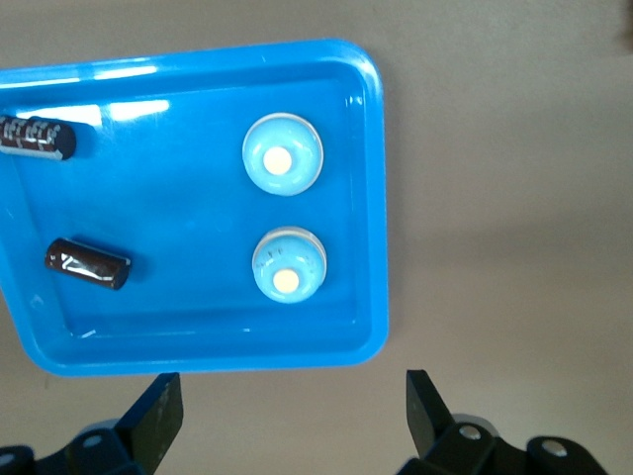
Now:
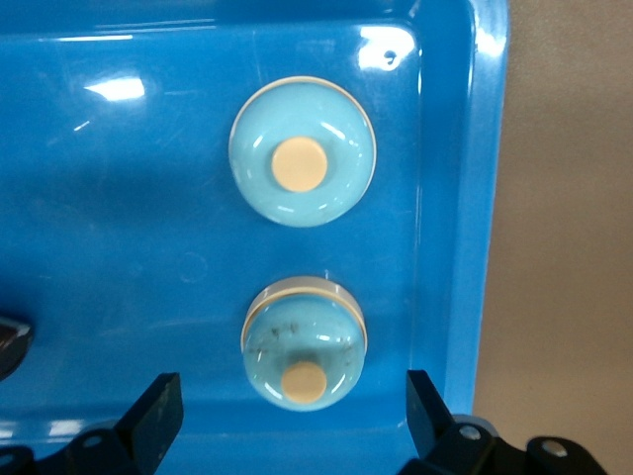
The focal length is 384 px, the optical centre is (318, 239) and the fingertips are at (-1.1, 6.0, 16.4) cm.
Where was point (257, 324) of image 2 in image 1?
[261, 251]
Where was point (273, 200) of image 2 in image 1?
[266, 180]
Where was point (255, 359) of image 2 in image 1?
[259, 270]
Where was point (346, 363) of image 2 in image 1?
[311, 271]
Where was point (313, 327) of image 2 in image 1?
[291, 251]
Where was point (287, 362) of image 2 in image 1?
[277, 270]
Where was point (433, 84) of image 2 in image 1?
[352, 114]
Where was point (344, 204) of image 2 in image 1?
[305, 181]
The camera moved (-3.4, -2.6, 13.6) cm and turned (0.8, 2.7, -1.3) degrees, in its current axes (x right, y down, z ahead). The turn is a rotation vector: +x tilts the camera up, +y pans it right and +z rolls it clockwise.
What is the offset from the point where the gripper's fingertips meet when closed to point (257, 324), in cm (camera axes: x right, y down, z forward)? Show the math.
Same point in image 1: (261, 251)
Lens distortion: small
Without the rotation = (261, 251) rotated by (-0.8, -2.7, 1.3) degrees = (242, 255)
Shift in y = 255 - 324 = -69 px
Pixels from centre = 255 - 239 = 16 px
Depth = (focal length × move down - pixels from centre × move ahead) / shift = (384 × (-2.6) - 16 × 13.6) / (-69) = (-998.4 - 217.6) / (-69) = -1216 / (-69) = 17.6 cm
Right of the camera = (x - centre x) × depth / focal length = (257 - 318) × 17.6 / 384 = -2.8 cm
Down from the camera = (y - centre y) × depth / focal length = (324 - 239) × 17.6 / 384 = 3.9 cm
Offset = (right, down, depth) - fingertips = (-2.8, 3.9, 17.6) - (-1.1, 6.0, 16.4) = (-1.7, -2.1, 1.2) cm
Is that point where the fingertips would close? no
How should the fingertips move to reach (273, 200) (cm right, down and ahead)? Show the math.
Same point in image 1: (266, 180)
Lens distortion: small
Without the rotation = (266, 180) rotated by (-0.8, -2.7, 1.3) degrees = (249, 184)
Shift in x = 249 - 273 = -24 px
Pixels from centre = 249 - 318 = -69 px
Depth = (focal length × move right - pixels from centre × move ahead) / shift = (384 × (-3.4) - (-69) × 13.6) / (-24) = (-1305.6 - (-938.4)) / (-24) = -367.2 / (-24) = 15.3 cm
Right of the camera = (x - centre x) × depth / focal length = (273 - 318) × 15.3 / 384 = -1.8 cm
Down from the camera = (y - centre y) × depth / focal length = (200 - 239) × 15.3 / 384 = -1.6 cm
Offset = (right, down, depth) - fingertips = (-1.8, -1.6, 15.3) - (-1.1, 6.0, 16.4) = (-0.7, -7.6, -1.1) cm
Is that point where the fingertips would close? no
